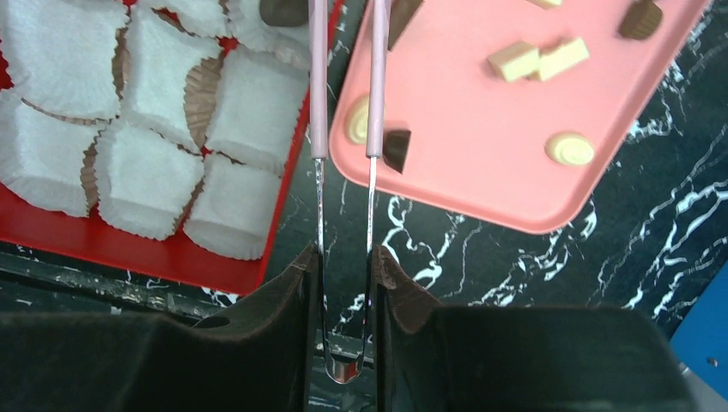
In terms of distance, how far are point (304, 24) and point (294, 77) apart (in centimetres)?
3.7

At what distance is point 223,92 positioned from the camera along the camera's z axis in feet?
0.85

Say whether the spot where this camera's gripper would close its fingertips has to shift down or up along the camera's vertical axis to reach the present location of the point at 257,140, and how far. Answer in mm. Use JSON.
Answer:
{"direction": "up", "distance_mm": 70}

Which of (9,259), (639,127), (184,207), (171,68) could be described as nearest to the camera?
(171,68)

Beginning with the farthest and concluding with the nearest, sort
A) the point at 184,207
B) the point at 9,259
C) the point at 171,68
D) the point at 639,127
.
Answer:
the point at 9,259, the point at 639,127, the point at 184,207, the point at 171,68

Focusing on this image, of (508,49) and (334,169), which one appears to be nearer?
(508,49)

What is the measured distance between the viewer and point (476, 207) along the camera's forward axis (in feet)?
1.05

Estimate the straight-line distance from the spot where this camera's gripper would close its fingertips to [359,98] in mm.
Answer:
158

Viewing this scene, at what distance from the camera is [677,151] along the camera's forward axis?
0.31m

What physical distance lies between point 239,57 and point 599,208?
322 mm

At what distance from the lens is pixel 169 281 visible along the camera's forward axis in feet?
1.11

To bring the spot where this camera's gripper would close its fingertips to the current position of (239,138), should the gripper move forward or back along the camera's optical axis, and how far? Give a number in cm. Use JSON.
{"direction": "forward", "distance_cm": 12.7}

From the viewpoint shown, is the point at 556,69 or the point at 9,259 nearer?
the point at 556,69

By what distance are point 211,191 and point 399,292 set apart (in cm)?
24.4

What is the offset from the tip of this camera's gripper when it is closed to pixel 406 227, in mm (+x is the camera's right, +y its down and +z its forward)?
(44, -2, 178)

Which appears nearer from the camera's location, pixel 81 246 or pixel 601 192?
pixel 81 246

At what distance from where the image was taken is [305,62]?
0.794ft

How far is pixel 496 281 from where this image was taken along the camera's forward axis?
359 mm

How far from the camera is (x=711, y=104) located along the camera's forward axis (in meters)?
0.30

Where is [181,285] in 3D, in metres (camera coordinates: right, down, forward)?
(-0.169, 0.070, 0.341)

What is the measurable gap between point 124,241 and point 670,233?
0.48 meters

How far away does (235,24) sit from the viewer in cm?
23.3

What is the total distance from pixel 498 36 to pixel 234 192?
0.752 feet

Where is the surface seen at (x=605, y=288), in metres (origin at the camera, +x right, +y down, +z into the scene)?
(0.243, 0.080, 0.372)

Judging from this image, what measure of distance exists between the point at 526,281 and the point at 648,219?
0.12m

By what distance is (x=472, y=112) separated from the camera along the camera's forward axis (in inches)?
11.21

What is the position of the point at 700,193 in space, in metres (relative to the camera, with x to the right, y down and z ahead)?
(0.303, -0.015, 0.331)
